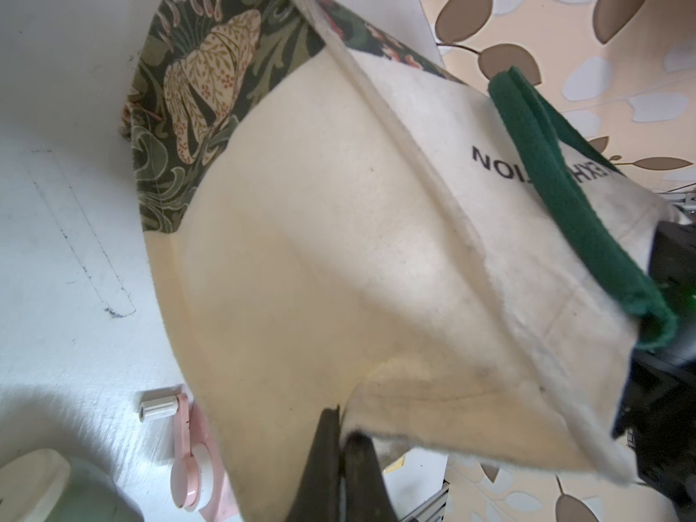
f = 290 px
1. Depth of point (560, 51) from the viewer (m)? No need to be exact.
The depth is 0.43 m.
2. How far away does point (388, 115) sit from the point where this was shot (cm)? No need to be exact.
Approximately 10 cm.
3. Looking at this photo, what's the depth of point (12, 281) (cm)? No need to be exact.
The camera is 14 cm from point (12, 281).
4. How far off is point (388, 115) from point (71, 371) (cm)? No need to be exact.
That's roughly 20 cm.
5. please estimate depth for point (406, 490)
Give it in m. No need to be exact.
I'd say 0.55 m.
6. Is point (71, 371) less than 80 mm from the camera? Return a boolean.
False
